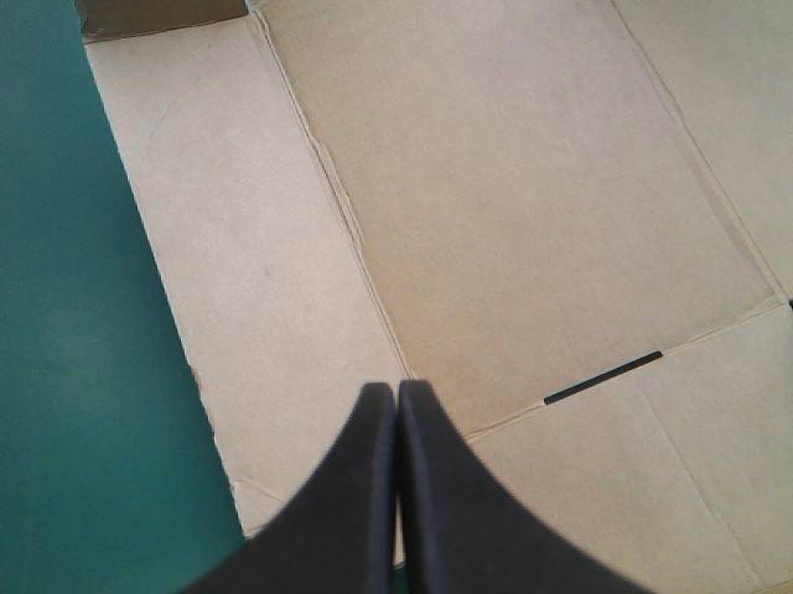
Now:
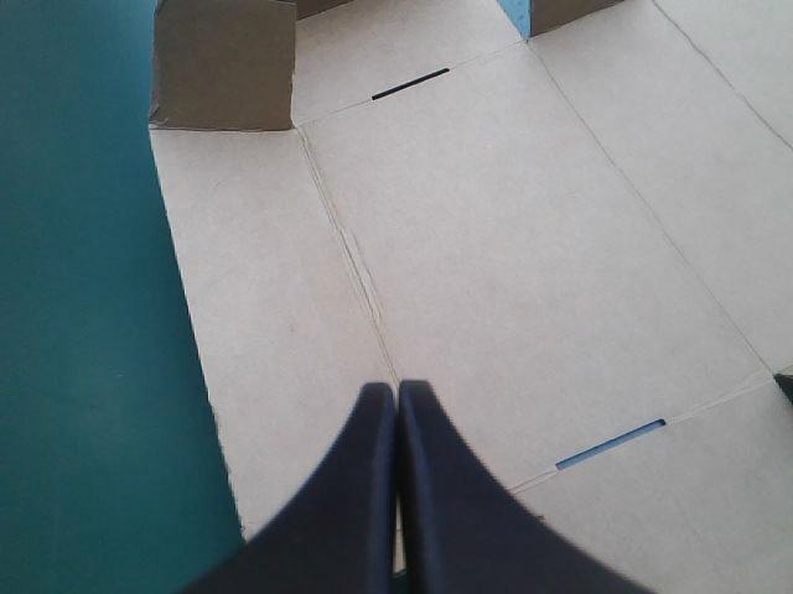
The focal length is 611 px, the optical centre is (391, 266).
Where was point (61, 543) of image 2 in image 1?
[39, 508]
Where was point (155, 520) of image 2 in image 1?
[135, 483]
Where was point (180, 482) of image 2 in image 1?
[159, 445]
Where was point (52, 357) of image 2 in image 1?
[26, 321]
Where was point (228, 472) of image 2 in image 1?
[212, 433]
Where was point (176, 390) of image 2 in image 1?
[154, 354]
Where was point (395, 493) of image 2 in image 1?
on the gripper
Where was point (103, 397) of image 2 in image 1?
[79, 362]
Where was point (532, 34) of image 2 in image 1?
out of view
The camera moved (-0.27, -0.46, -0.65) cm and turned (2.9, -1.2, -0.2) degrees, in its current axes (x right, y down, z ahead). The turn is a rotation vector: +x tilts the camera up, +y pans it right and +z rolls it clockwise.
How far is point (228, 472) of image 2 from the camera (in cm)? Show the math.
In image 1: (212, 433)
Lens distortion: small
Corrected for the turn = (212, 433) rotated by (-2.9, 1.2, 0.2) degrees = (223, 465)
Disparity in y = 465 - 472 = -7 px, too small to triangulate
Depth: about 32.2 cm
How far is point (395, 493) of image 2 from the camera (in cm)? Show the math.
In image 1: it moves with the camera, so can't triangulate
Depth: about 9.7 cm
